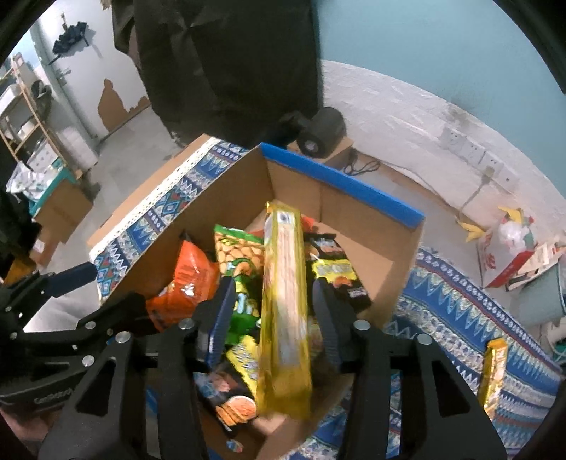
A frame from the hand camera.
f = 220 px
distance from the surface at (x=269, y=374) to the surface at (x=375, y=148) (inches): 35.4
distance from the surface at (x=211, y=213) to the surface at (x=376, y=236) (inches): 8.2
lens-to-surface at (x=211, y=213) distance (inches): 10.4
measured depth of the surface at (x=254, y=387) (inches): 5.6
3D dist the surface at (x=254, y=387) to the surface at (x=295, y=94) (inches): 31.9
